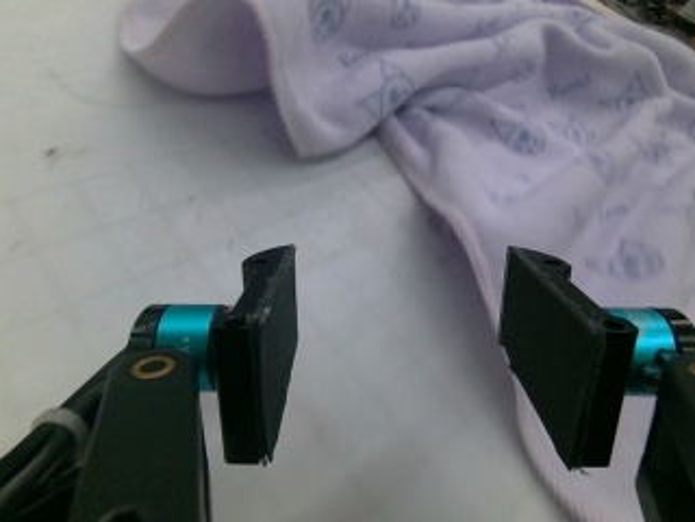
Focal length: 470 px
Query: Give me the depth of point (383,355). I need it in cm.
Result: 15.0
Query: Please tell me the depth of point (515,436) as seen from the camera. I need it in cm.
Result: 14.4
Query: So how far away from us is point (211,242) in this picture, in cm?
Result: 16.3
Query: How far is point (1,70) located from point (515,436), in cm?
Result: 23.9
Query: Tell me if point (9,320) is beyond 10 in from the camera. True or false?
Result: false
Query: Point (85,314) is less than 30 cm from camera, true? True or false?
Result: true
